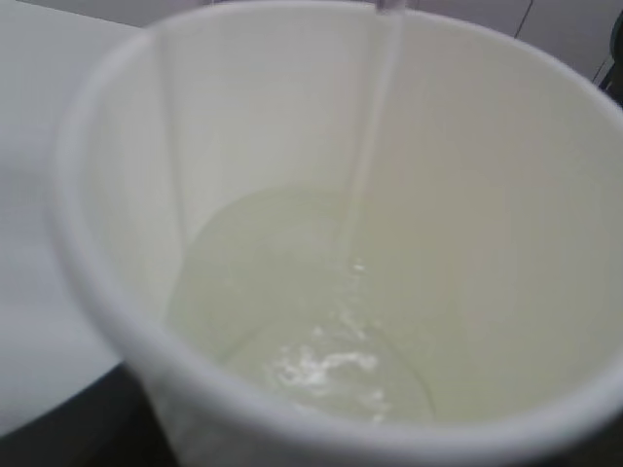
Relative to the camera, pixel (28, 301) sits at a depth of 227 mm.
Between pixel (561, 17) and pixel (8, 353), the more distant from the lens is pixel (561, 17).
Measured from the camera, pixel (54, 312) is 225 mm away.
In the real scene, pixel (19, 248) and pixel (28, 301) are separated by 37 mm, point to point.
Relative to the camera, pixel (19, 248) sits at a depth of 250 mm.
The direct distance between pixel (18, 303) and pixel (8, 353) works out to 28 mm.
The range from the camera to pixel (18, 303) is 225 mm.
